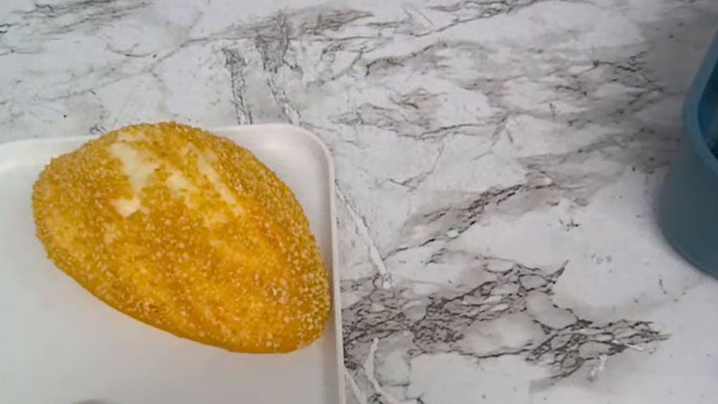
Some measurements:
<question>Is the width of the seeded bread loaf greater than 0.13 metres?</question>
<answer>No.</answer>
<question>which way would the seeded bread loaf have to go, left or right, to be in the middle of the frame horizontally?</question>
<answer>right</answer>
